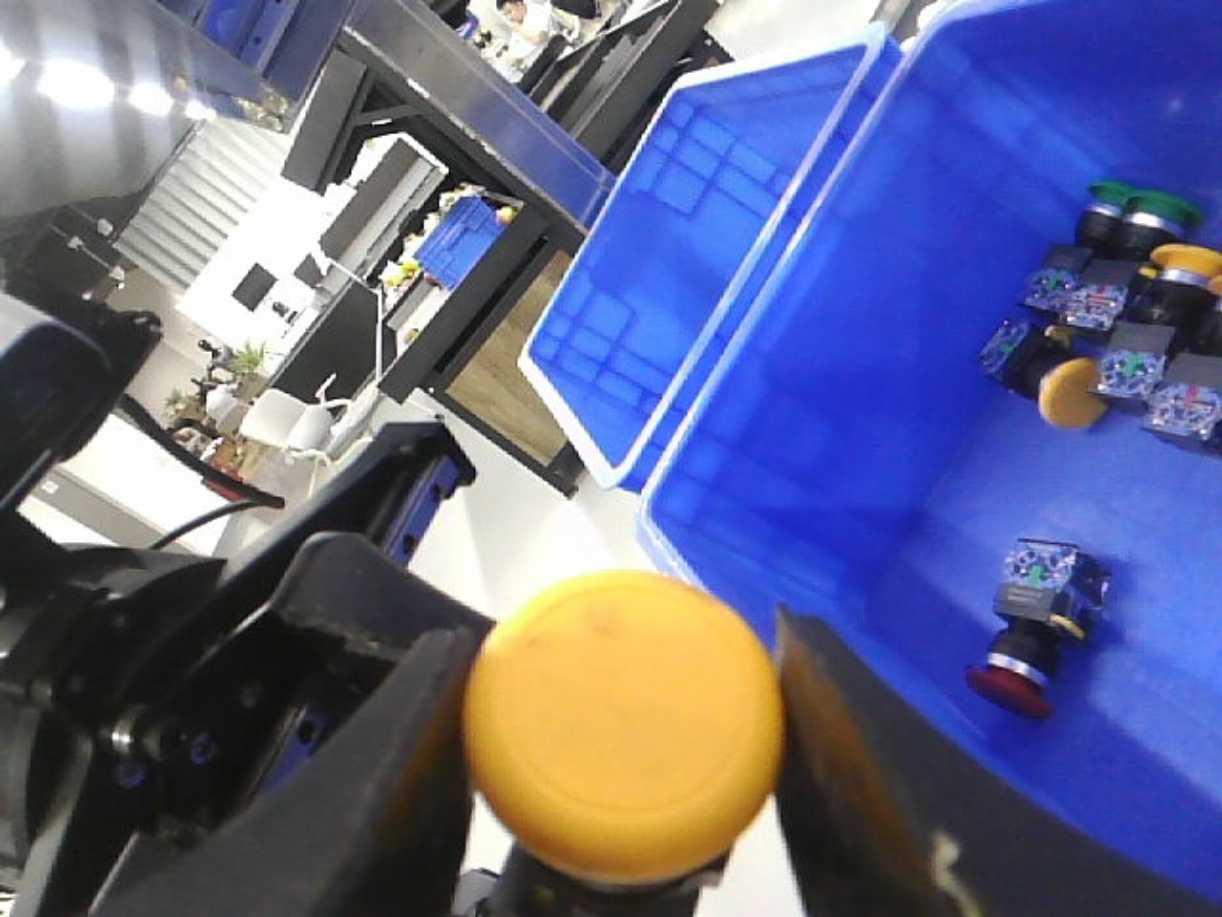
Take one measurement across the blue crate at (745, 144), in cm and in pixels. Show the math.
Real span ≈ 30.7 cm
Edge pixels: (569, 434), (795, 59)
Span in the image = √((795 − 569)² + (434 − 59)²) = 438 px
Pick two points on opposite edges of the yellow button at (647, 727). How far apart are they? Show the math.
Real span ≈ 3.1 cm
Edge pixels: (464, 727), (781, 727)
Span in the image = 781 − 464 = 317 px
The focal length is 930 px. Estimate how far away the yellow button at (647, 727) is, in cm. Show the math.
Depth = focal length × real span / span in the image = 930 × 3.1 / 317 = 9.1 cm
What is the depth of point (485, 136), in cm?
92.5
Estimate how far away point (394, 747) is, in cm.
8.3
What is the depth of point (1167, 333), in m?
0.42
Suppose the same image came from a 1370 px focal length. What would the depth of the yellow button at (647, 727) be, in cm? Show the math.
Depth = focal length × real span / span in the image = 1370 × 3.1 / 317 = 13.4 cm
